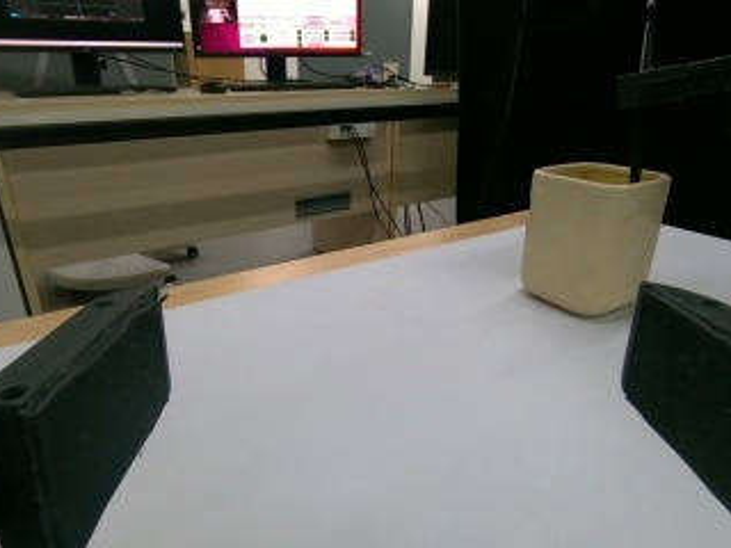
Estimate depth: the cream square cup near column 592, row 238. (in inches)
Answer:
That's 14.9in.
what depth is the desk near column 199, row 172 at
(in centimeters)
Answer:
I'd estimate 141.7cm.
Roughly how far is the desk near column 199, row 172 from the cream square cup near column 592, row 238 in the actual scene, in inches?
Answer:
They're about 49.4in apart.
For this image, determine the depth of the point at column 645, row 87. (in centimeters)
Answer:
It's 35.8cm away.
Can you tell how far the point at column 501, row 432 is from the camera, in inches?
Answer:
It's roughly 11.0in from the lens.
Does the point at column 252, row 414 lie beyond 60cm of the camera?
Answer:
No
